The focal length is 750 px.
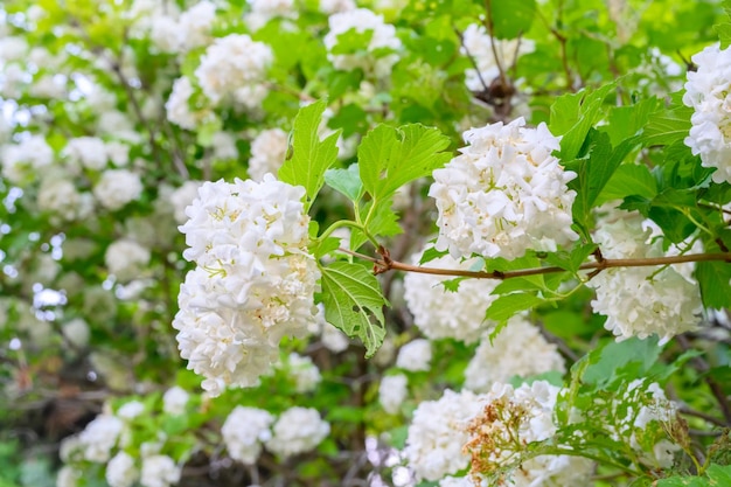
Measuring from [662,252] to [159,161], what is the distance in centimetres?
250

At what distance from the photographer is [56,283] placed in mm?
3439

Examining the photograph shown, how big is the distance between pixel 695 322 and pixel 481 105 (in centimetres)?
84

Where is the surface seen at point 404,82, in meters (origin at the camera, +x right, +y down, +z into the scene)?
(0.09, -0.37, 1.75)

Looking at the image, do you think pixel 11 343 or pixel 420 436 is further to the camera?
pixel 11 343

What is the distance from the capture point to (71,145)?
3.04 meters

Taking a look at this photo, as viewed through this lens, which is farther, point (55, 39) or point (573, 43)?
point (55, 39)

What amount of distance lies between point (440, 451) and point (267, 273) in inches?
28.0

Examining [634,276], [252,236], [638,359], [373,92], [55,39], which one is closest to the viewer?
[252,236]

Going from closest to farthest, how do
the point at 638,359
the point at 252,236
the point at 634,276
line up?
the point at 252,236 → the point at 634,276 → the point at 638,359

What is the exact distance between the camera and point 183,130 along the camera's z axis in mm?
3221

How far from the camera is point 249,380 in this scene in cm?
82

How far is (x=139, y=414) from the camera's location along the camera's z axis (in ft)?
8.98

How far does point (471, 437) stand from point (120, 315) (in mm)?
3091

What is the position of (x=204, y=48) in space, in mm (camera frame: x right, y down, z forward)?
(-545, -662, 2559)

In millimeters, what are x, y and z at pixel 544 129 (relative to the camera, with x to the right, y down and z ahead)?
(174, -111, 732)

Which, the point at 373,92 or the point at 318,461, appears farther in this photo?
the point at 318,461

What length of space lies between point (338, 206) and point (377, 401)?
32.9 inches

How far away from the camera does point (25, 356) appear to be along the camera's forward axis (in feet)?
11.9

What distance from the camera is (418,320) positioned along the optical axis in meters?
1.82

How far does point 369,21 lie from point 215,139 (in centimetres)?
95

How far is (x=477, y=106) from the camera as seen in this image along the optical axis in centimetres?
171

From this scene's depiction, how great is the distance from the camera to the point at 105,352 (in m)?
3.75
